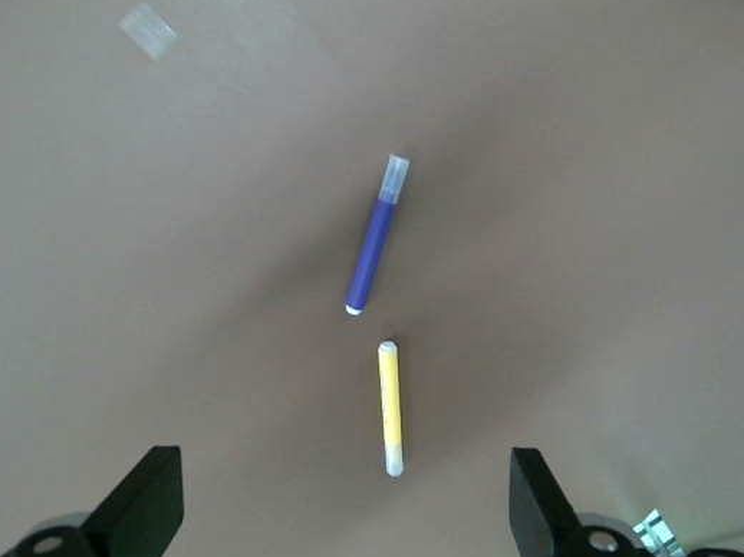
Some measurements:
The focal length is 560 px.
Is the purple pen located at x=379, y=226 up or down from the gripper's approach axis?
Go up.
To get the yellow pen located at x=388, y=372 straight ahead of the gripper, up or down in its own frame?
Move down.
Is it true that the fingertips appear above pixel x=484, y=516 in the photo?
Yes.
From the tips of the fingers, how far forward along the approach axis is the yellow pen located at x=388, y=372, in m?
I'd say 0.308 meters.
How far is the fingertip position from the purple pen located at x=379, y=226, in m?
0.285 meters in a straight line.
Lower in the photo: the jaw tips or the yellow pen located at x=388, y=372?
In the photo, the jaw tips appear lower than the yellow pen located at x=388, y=372.
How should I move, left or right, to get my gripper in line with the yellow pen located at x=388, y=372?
Easy: right.
